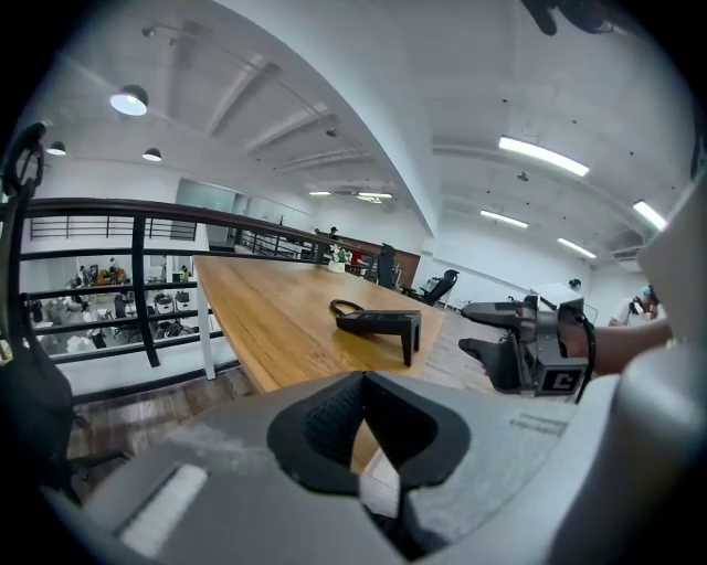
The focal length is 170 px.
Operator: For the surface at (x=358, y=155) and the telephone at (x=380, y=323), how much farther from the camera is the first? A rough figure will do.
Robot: 3.3 m, approximately.
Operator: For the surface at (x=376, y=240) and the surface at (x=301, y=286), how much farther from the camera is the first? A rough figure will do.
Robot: 5.1 m, approximately.
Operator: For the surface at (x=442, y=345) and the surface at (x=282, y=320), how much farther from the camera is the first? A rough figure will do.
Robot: 1.8 m, approximately.
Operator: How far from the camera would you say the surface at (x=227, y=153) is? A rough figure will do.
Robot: The surface at (x=227, y=153) sits about 3.8 m away.
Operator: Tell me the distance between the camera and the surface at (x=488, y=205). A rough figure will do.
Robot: I'd estimate 3.6 m.
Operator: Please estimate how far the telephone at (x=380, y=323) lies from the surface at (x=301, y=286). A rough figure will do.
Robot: Estimated: 0.4 m.
